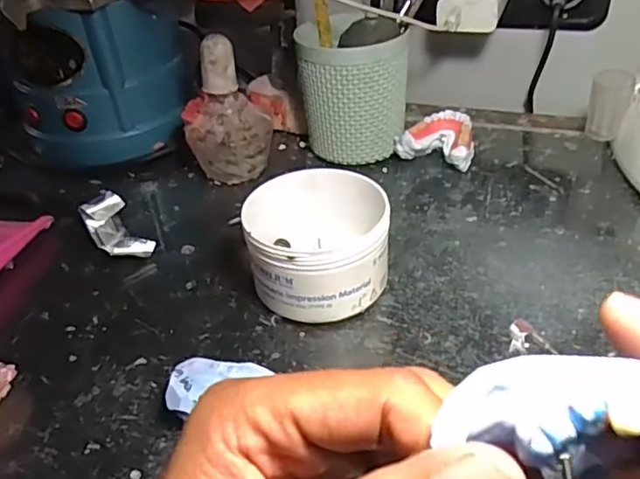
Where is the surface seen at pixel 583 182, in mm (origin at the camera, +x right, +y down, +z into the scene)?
(215, -47, 480)

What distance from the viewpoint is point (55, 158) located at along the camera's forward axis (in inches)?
22.38

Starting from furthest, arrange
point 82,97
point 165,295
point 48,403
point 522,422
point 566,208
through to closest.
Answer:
point 82,97 → point 566,208 → point 165,295 → point 48,403 → point 522,422

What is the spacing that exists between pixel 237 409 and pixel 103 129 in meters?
0.442

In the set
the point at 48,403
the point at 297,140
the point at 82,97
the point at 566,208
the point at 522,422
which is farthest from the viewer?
the point at 297,140

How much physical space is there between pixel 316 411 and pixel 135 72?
457 mm

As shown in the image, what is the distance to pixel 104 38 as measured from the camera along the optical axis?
19.28 inches

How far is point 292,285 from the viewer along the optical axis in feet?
1.154

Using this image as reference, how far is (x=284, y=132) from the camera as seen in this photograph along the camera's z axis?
579 millimetres

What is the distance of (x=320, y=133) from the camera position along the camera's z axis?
0.513 meters

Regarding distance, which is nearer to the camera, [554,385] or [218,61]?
[554,385]

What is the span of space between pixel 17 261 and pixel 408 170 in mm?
325

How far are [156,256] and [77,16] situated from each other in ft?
0.694

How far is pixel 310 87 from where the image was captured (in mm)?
488

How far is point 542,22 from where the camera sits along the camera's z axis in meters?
0.541

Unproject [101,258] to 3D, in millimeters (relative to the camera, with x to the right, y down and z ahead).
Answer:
(-163, 14, 440)

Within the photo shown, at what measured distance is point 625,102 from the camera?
46.6cm

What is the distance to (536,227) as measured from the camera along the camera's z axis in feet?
1.430

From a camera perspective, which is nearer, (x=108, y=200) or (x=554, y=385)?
(x=554, y=385)

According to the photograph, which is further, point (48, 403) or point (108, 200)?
point (108, 200)

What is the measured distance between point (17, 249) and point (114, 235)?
0.070 metres

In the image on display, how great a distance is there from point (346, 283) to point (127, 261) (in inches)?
7.09

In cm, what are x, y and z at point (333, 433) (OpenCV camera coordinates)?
(0.3, 4.6, 14.0)
